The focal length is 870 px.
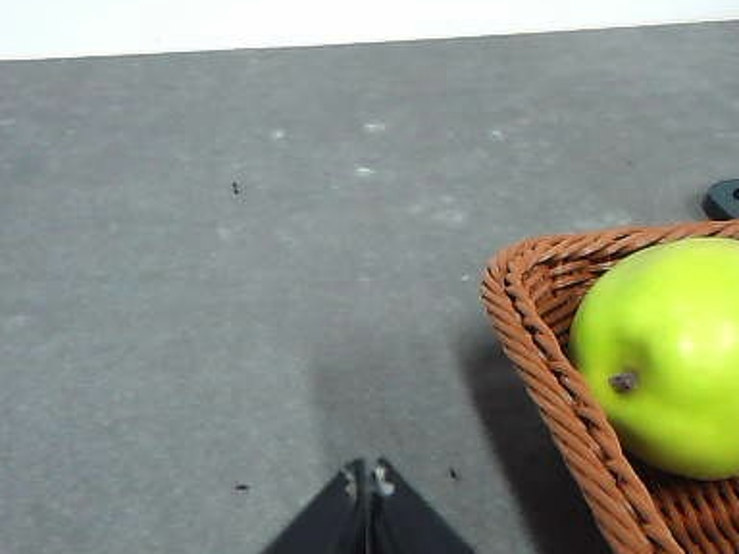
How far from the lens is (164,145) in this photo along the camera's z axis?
0.559 m

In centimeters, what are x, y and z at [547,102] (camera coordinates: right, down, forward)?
(12.5, -12.2, 61.8)

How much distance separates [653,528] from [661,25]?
67.3 centimetres

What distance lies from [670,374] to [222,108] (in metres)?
0.445

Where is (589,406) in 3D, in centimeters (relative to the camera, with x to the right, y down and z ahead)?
(5.8, 3.4, 22.7)

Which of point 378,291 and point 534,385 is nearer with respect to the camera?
point 534,385

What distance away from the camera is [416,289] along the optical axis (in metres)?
0.407

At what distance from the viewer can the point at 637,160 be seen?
20.91 inches

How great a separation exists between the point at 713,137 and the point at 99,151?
0.389 meters

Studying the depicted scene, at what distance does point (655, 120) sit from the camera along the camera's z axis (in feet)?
1.927

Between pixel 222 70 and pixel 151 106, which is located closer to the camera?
pixel 151 106

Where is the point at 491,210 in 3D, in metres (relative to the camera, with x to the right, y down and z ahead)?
(0.066, -0.036, 0.476)

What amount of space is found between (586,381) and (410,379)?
10.0 cm

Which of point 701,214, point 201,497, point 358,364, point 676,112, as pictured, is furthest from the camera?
point 676,112

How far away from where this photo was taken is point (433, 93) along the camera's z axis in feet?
2.103

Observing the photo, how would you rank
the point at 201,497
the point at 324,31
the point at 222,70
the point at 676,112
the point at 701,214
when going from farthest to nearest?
the point at 324,31
the point at 222,70
the point at 676,112
the point at 701,214
the point at 201,497

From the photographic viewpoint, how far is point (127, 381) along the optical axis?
349 mm

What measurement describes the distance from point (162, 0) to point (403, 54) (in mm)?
196

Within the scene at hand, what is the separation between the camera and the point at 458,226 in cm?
46.1

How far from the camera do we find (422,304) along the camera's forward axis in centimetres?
39.5

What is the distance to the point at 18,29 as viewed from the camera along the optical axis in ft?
2.306

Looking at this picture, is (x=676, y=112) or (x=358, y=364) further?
(x=676, y=112)

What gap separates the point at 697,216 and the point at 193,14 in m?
0.440
